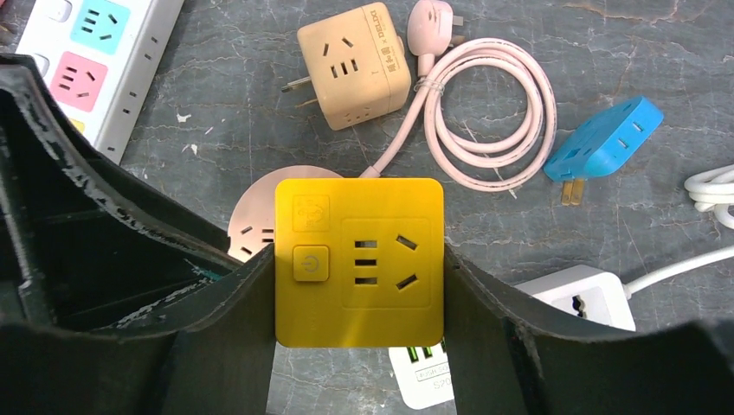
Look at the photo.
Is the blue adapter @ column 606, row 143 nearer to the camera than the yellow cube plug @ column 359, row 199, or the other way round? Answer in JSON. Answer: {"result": "yellow cube plug"}
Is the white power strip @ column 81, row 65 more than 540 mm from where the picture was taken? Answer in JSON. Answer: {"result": false}
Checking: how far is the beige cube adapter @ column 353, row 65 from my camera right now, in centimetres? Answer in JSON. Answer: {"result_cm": 22.2}
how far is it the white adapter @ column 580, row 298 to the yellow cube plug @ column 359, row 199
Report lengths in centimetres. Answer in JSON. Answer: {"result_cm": 19.2}
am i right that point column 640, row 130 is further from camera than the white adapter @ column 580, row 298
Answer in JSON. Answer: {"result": false}
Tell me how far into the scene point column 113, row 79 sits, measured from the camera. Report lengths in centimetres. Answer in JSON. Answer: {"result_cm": 25.1}
